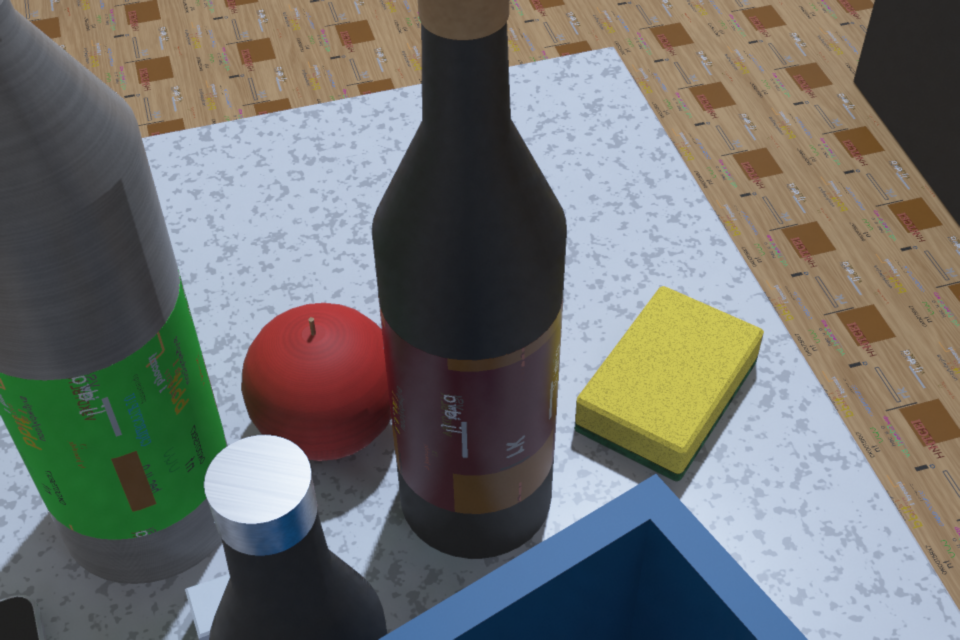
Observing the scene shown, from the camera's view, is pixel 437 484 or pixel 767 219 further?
pixel 767 219

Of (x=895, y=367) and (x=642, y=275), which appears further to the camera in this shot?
(x=895, y=367)

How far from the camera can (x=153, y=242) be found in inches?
18.48

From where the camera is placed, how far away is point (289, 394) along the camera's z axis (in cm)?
58.7

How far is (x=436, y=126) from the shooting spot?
431mm

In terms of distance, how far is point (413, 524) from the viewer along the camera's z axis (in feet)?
1.977

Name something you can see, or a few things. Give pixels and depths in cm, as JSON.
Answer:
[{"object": "bottle", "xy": [471, 298], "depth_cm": 45.9}]

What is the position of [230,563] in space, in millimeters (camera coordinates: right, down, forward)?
(-74, 72, 370)

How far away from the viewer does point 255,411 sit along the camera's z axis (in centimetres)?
60.1

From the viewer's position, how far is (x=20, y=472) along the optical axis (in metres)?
0.634

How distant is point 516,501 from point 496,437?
56 mm

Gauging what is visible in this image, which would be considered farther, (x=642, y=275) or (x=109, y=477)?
(x=642, y=275)

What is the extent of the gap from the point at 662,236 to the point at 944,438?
774 mm

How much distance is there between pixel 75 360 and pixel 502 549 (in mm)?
227

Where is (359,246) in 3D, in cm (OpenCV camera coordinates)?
(-7.2, -4.4, 73.9)

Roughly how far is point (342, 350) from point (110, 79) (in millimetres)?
1362

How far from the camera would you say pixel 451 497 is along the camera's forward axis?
1.838 ft

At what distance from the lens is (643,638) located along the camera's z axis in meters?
0.466
